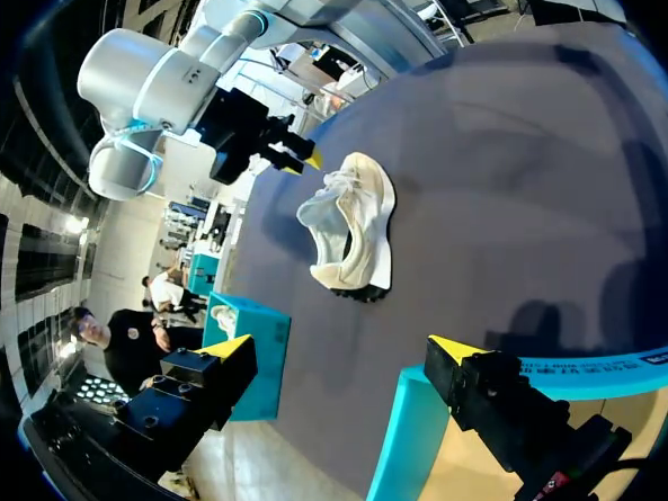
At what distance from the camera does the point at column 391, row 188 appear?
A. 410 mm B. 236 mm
A
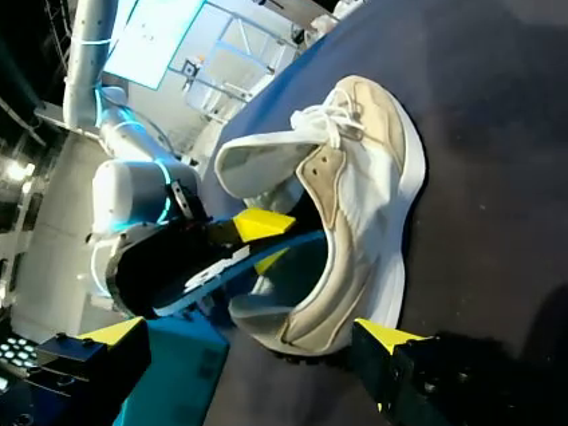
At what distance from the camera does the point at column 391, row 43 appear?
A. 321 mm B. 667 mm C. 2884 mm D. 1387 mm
A
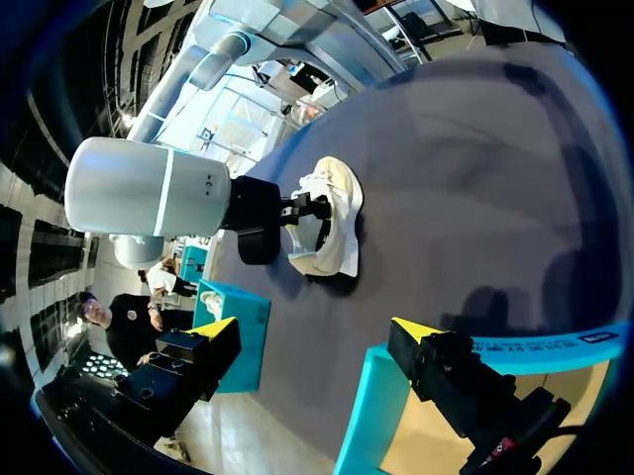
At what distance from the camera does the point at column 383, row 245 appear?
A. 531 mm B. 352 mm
B
